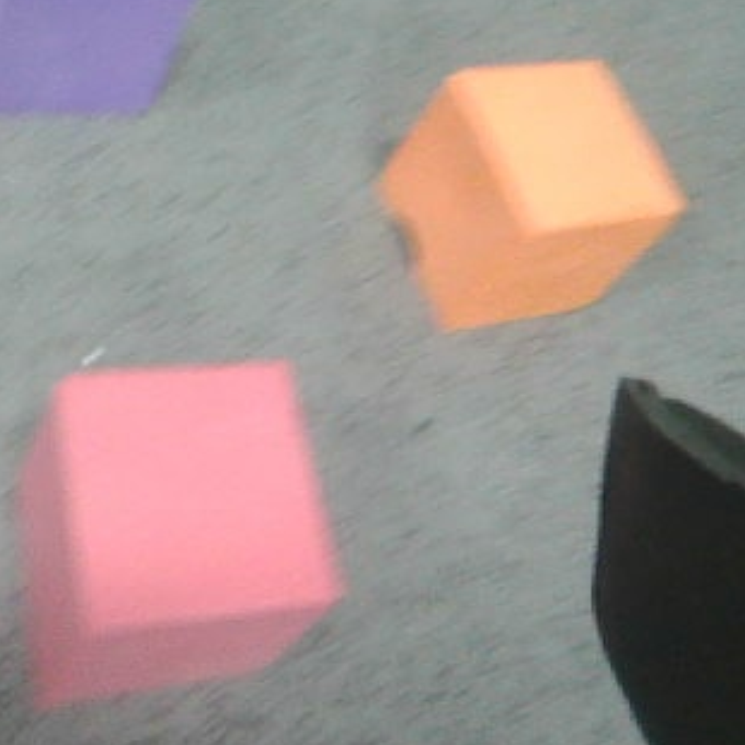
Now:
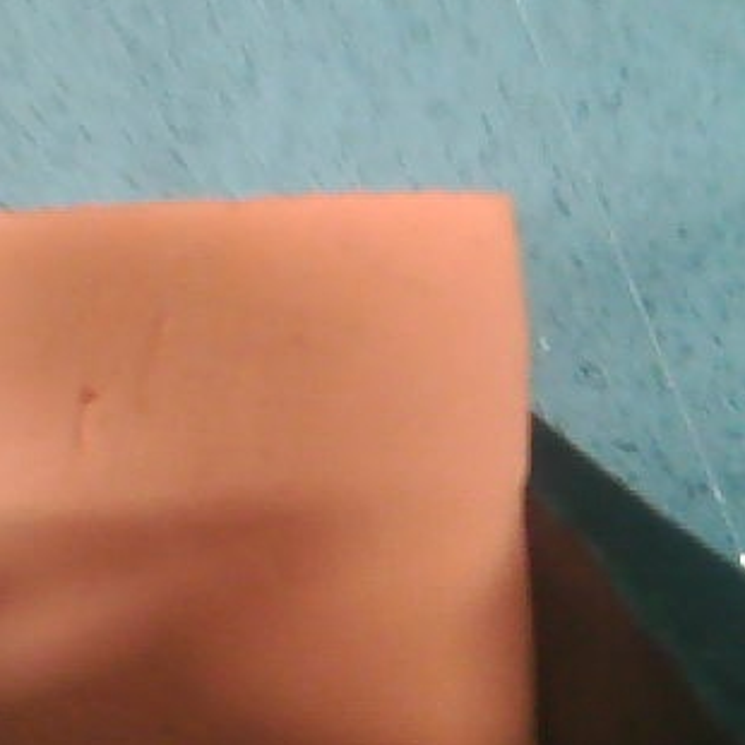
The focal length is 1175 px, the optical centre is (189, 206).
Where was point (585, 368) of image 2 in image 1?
hidden
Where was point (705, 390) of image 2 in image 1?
[695, 150]
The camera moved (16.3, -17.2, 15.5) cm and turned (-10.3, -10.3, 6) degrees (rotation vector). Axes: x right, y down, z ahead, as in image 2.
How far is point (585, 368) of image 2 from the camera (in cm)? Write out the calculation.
In image 1: hidden, so can't triangulate
Depth by eye ≈ 27.0 cm
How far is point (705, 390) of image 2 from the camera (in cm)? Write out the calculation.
In image 1: (695, 150)
Lens distortion: small
With the camera's turn undone = (695, 150) rotated by (10.3, 10.3, -6) degrees = (969, -156)
Shift in y = -156 - 390 = -546 px
Pixels from centre = -156 - 206 = -362 px
Depth = (focal length × move down - pixels from centre × move ahead) / shift = (1175 × (-17.2) - (-362) × 15.5) / (-546) = (-20210 - (-5611)) / (-546) = -14599 / (-546) = 26.7 cm
